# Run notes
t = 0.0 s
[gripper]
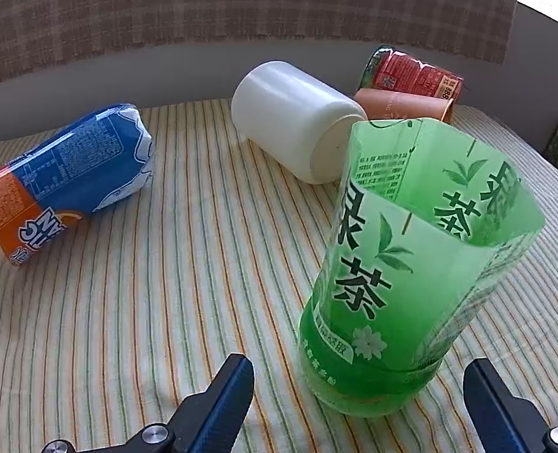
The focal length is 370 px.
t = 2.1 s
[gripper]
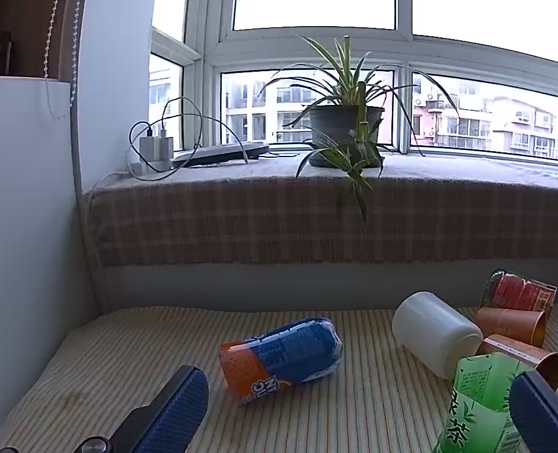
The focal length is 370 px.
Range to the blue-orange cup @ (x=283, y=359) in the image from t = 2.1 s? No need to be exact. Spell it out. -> thirty-four centimetres
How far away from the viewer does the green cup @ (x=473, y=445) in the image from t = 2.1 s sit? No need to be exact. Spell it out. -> seventeen centimetres
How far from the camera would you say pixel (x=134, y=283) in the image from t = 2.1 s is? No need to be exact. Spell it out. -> sixty-one centimetres
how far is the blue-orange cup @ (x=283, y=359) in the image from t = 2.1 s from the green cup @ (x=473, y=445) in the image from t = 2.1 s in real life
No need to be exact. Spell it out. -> twenty-one centimetres
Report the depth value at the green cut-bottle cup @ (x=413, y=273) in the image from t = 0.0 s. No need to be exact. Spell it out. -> nine centimetres
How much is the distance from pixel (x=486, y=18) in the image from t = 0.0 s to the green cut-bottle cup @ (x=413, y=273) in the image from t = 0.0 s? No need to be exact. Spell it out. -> fifty-five centimetres
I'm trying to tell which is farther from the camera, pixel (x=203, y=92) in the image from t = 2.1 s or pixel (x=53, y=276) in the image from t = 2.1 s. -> pixel (x=203, y=92) in the image from t = 2.1 s
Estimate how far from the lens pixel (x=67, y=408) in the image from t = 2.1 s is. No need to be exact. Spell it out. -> thirty-three centimetres
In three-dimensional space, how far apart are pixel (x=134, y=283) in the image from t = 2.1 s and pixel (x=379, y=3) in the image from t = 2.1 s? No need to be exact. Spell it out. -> one hundred twenty-two centimetres
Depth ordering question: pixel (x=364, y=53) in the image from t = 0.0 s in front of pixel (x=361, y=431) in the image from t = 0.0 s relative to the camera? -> no
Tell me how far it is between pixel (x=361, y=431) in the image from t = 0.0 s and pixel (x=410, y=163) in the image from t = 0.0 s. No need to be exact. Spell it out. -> twelve centimetres
